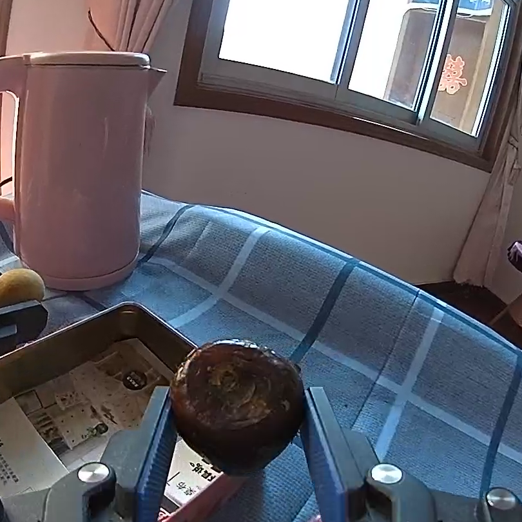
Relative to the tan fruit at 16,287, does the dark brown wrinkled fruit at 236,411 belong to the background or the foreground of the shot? the foreground
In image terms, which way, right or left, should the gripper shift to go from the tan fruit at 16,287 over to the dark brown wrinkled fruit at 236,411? right
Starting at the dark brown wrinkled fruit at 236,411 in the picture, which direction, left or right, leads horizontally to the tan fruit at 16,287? left
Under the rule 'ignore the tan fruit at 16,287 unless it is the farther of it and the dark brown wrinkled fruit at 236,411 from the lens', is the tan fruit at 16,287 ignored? no
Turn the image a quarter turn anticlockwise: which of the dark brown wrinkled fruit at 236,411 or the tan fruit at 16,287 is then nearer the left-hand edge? the tan fruit
